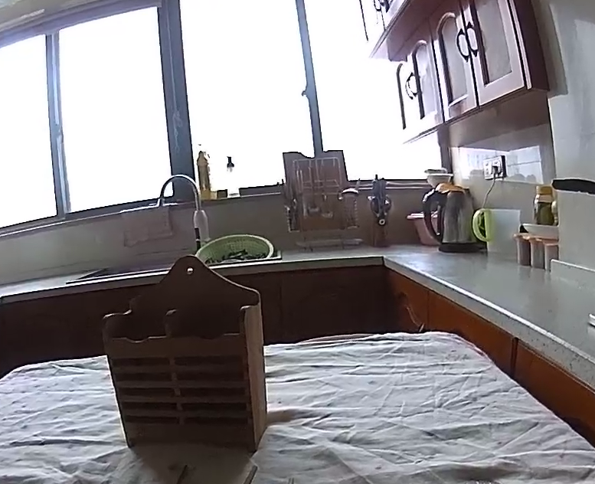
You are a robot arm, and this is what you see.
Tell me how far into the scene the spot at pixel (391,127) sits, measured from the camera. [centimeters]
about 232.0 cm
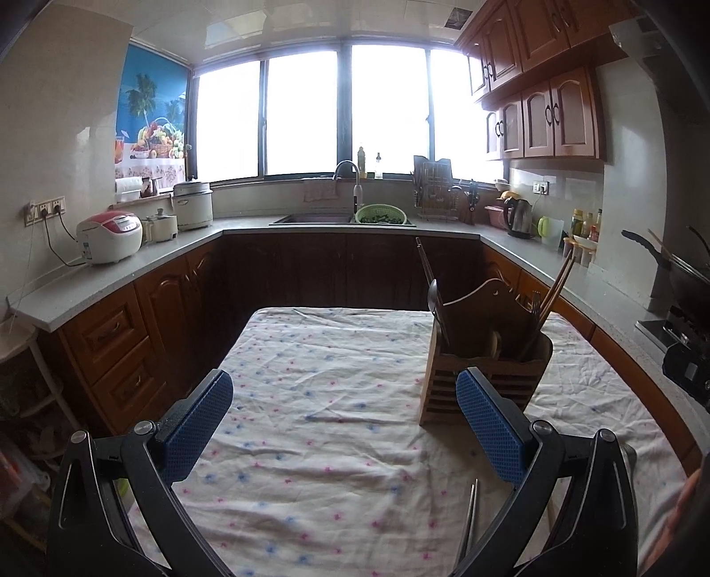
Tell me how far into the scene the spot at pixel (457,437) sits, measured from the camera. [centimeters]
about 29.0 cm
